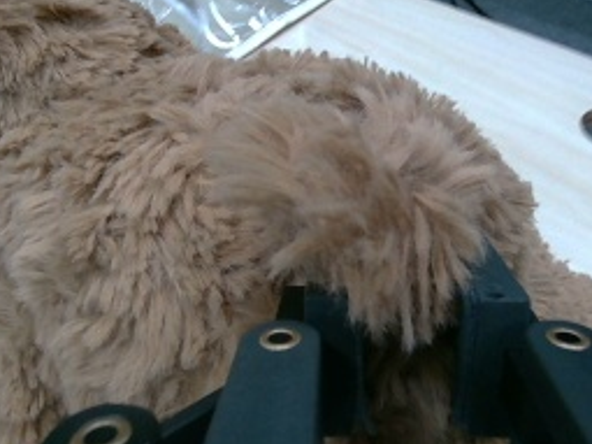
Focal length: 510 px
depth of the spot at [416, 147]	3.3 in
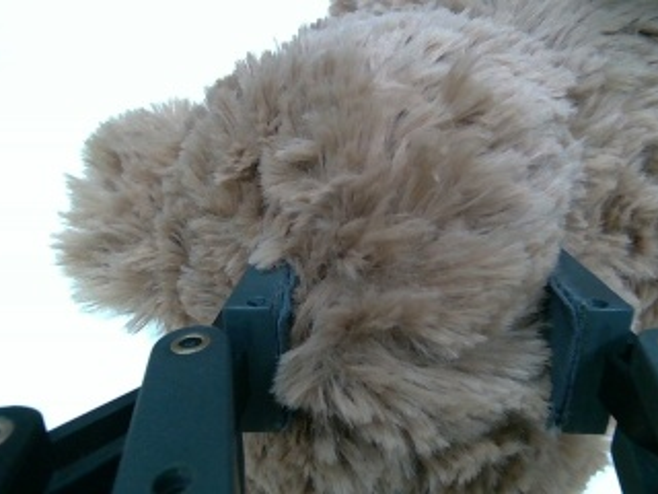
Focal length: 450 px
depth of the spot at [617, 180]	3.8 in
